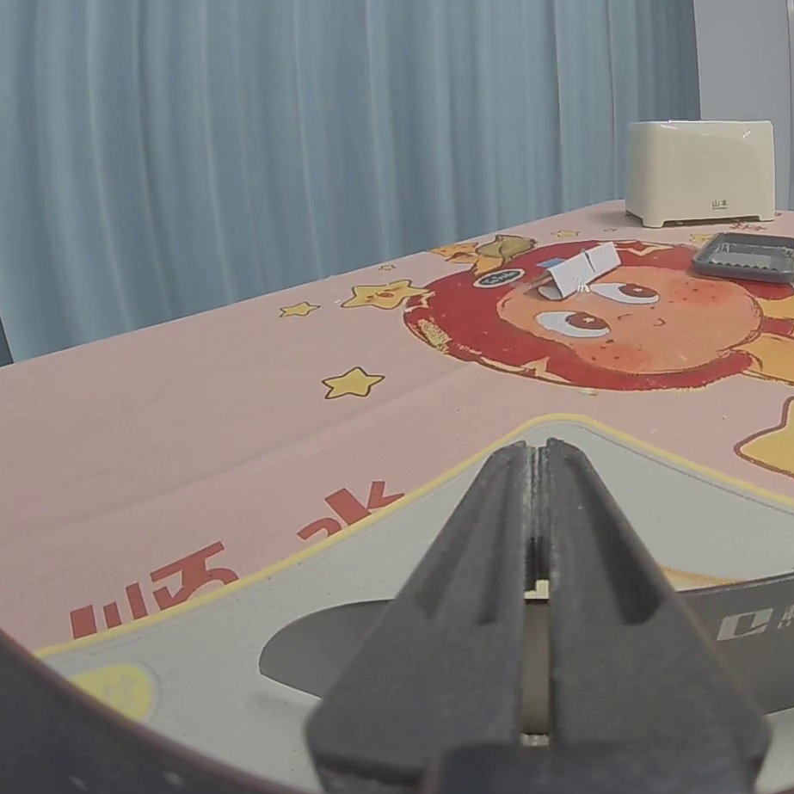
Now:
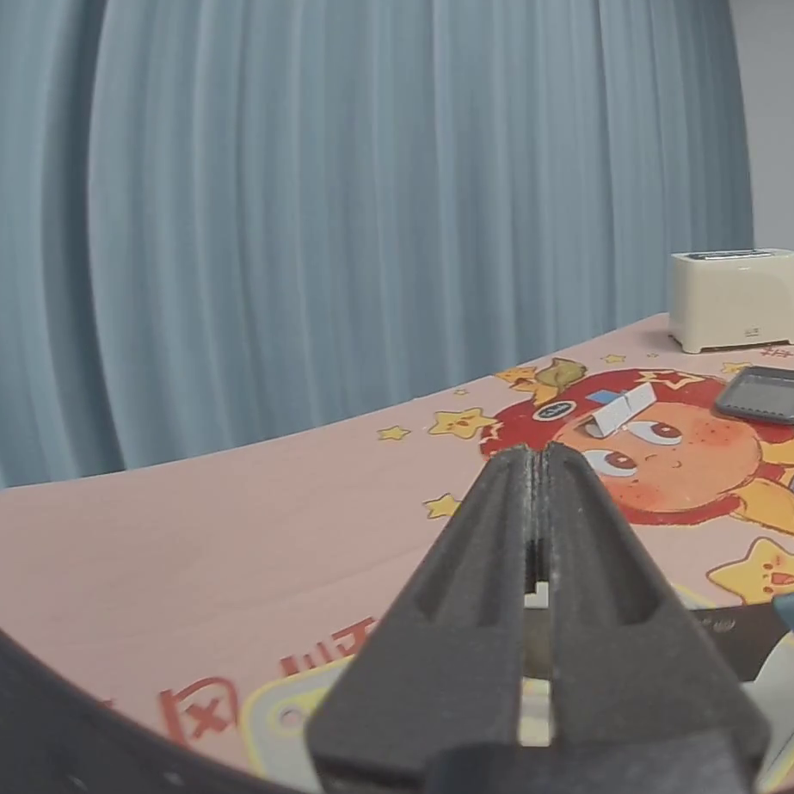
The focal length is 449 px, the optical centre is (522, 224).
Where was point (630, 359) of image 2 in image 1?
[584, 233]
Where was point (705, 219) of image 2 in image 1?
hidden
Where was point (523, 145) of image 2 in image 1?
[463, 33]
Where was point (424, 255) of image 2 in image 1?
[354, 146]
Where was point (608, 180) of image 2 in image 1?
[555, 77]
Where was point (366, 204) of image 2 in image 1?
[287, 87]
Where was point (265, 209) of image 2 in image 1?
[172, 95]
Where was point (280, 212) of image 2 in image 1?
[189, 97]
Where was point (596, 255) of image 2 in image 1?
[542, 155]
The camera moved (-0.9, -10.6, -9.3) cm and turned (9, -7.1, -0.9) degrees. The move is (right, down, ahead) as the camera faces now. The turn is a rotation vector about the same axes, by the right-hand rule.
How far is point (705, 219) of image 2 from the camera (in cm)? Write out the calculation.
In image 1: hidden, so can't triangulate
Depth: about 229.9 cm
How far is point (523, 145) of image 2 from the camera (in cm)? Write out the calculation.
In image 1: (463, 33)
Lens distortion: too large to triangulate
Depth: about 142.9 cm
